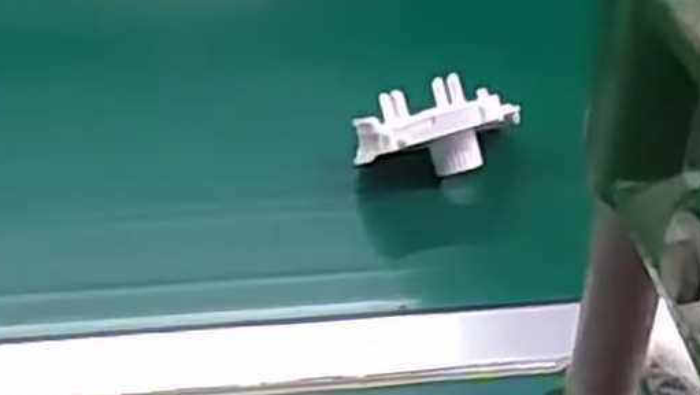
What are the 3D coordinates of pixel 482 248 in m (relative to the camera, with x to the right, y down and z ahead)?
(0.076, 0.029, 0.596)

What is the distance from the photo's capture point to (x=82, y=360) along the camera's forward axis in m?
0.504

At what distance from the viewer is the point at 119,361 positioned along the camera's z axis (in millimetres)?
504

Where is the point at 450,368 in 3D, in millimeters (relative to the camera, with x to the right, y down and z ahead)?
(48, 82, 507)

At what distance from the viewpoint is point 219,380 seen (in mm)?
502

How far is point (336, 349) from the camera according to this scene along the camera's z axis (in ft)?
1.698

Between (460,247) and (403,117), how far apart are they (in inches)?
3.21

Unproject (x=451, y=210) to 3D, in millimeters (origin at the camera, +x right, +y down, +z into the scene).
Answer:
(58, 8, 599)

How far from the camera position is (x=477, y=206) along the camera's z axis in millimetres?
598

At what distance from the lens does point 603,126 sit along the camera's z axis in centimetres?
32.5

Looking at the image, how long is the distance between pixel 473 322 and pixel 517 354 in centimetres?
3.0

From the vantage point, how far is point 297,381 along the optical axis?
50.3 cm

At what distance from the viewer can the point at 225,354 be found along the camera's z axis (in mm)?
511

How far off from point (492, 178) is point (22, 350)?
0.265 metres

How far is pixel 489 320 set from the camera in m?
0.521
